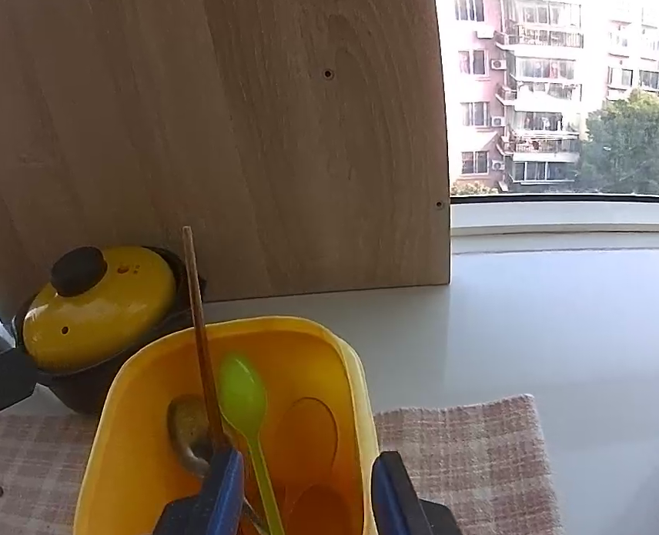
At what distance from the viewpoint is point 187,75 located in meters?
0.352

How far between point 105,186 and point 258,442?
1.000ft

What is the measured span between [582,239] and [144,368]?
0.465 metres

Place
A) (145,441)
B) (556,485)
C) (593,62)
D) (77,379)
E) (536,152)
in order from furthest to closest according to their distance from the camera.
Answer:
(536,152), (593,62), (77,379), (556,485), (145,441)

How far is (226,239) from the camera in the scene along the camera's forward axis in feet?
1.427

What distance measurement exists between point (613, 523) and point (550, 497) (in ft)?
0.172

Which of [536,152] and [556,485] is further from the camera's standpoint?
[536,152]

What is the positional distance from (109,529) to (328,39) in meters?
0.345

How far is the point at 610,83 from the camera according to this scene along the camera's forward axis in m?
0.420

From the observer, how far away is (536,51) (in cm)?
41.4

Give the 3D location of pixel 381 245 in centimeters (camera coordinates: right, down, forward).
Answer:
(4.7, -2.0, 43.0)

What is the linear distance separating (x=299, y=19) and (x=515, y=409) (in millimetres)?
329

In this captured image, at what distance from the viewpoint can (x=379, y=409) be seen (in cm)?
34.1

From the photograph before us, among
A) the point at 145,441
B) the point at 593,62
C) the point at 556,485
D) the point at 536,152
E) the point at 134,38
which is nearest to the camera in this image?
the point at 145,441

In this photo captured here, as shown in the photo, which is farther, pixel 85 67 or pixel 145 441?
pixel 85 67

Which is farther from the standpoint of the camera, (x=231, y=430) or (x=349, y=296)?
(x=349, y=296)

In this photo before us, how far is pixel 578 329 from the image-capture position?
1.239 feet

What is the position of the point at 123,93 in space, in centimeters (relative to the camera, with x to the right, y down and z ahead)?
(-17.1, -15.4, 36.0)

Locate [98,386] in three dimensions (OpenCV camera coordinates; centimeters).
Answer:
(-17.6, 8.6, 32.1)

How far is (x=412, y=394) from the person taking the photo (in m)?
0.348

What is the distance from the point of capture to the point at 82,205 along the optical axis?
1.371 ft

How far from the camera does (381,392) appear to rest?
353mm

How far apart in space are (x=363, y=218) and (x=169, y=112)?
0.191 m
